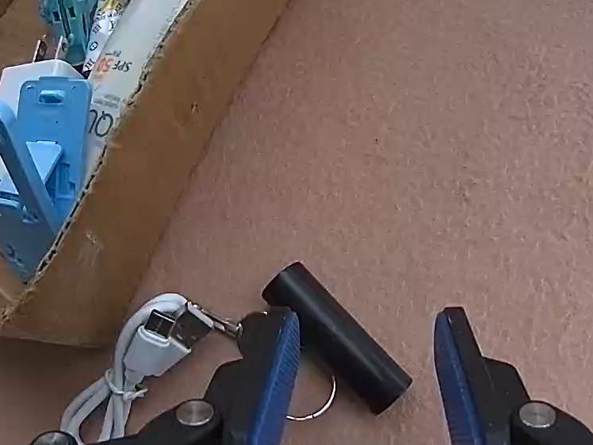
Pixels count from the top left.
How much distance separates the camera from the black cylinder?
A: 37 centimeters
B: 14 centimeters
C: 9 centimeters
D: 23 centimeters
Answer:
B
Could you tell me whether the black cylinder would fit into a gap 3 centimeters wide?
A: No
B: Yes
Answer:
B
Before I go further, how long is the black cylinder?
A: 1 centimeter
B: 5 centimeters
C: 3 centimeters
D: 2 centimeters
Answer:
B
